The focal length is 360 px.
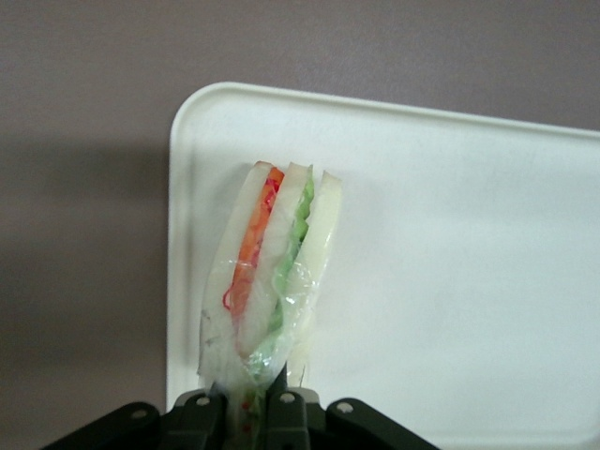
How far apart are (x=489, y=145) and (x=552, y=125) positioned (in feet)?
0.154

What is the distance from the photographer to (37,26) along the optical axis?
0.198 meters

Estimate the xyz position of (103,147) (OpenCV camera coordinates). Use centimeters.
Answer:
(-11.9, -4.9, 21.6)

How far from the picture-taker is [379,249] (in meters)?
0.255

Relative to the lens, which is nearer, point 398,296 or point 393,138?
point 393,138

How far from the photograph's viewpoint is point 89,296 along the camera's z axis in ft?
0.775

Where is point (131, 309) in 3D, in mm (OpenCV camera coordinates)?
(-114, 54, 242)

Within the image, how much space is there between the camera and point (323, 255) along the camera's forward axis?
0.513 ft

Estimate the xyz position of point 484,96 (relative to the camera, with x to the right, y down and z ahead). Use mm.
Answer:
(120, -88, 238)

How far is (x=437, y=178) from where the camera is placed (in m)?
0.248

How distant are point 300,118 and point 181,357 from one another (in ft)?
0.596

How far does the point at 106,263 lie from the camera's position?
0.232 metres

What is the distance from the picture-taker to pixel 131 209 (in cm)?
22.6

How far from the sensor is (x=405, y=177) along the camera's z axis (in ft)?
0.803

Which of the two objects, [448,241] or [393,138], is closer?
[393,138]

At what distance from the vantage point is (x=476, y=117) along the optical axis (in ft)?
0.787

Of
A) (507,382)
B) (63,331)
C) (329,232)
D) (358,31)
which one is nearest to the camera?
(329,232)

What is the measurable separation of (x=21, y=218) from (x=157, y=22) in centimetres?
14.3

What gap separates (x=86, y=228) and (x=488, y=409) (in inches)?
13.24

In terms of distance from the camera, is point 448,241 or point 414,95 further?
point 448,241

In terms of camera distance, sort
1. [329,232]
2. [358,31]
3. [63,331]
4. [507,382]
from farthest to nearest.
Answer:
[507,382], [63,331], [358,31], [329,232]

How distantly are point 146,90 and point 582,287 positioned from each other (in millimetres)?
344

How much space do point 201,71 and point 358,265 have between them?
0.526 feet
